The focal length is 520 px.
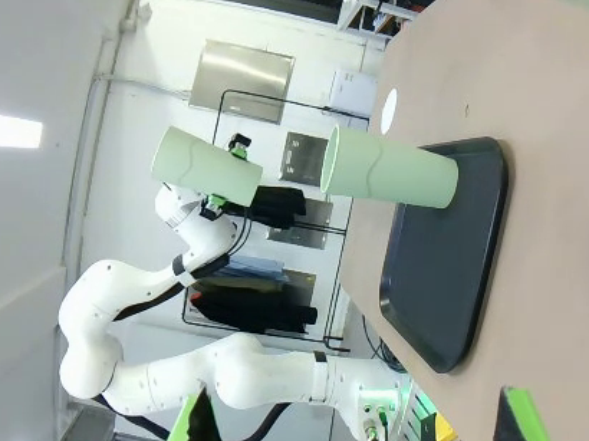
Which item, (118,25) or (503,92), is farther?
(118,25)

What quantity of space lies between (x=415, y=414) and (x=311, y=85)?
378.1 cm

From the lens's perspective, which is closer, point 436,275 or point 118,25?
point 436,275

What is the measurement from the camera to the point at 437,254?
2.071 ft

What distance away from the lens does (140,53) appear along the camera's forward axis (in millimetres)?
4338

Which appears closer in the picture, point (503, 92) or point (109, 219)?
point (503, 92)

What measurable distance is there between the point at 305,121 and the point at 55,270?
2.404 meters

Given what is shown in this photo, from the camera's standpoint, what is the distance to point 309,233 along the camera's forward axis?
441.9cm

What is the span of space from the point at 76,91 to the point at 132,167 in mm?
864

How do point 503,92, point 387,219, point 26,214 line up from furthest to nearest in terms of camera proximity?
point 26,214
point 387,219
point 503,92

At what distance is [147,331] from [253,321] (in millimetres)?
995

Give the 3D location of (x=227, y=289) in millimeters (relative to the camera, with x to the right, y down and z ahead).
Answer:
(-546, 552, 4181)

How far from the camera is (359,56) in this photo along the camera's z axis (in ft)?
14.467

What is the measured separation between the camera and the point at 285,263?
14.492 feet

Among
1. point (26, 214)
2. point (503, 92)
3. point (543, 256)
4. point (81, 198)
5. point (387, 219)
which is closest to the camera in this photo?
point (543, 256)

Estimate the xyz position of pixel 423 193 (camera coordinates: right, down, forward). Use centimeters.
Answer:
(15.4, -3.4, 61.6)

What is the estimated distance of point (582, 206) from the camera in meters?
0.364

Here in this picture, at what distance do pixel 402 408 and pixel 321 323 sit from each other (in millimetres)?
3466

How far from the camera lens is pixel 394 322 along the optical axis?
72.7cm

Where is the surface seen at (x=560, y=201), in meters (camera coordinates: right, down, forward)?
(0.220, -0.018, 0.394)

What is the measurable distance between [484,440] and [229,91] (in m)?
4.216

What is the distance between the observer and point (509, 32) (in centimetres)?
54.2

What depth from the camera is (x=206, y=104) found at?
4.365 m
